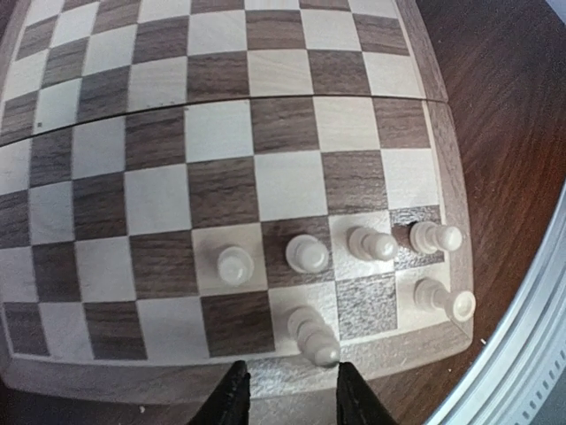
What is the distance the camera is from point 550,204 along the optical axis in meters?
0.186

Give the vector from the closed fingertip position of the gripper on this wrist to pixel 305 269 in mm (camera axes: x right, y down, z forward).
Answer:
(5, -33, 29)

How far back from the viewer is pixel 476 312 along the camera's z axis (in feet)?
0.558

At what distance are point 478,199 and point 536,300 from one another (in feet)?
0.347

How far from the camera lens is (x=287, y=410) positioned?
0.493 ft

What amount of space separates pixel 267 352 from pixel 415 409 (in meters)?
0.119

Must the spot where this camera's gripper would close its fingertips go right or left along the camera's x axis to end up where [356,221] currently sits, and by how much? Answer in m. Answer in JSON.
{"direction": "right", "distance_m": 0.029}

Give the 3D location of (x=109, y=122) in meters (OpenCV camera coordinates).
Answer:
(-0.089, -0.048, 0.122)

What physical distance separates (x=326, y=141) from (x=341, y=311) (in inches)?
3.12

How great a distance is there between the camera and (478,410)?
0.166 m

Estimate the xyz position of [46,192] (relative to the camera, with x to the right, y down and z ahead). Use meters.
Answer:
(-0.124, -0.014, 0.116)

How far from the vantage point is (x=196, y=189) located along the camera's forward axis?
12.7cm

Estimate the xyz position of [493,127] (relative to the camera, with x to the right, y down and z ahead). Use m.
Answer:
(0.151, -0.069, 0.180)

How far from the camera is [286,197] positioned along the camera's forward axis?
0.432 ft

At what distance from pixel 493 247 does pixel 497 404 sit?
130 mm

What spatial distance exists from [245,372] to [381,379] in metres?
0.111

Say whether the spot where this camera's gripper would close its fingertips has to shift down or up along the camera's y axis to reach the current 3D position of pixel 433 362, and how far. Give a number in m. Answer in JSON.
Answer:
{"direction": "down", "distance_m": 0.039}

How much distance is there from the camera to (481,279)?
172 mm

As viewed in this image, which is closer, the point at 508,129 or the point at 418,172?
the point at 418,172

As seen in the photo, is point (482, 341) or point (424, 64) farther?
point (482, 341)

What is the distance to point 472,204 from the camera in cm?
17.3

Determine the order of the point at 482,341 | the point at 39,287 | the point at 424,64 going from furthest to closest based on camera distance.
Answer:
the point at 482,341 → the point at 424,64 → the point at 39,287

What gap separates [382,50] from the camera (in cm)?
14.3

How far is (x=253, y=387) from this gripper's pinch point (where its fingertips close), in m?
0.046

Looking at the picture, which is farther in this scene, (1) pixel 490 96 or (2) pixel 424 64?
(1) pixel 490 96

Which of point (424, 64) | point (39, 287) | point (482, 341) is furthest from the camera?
point (482, 341)

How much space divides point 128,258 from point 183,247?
0.027 meters
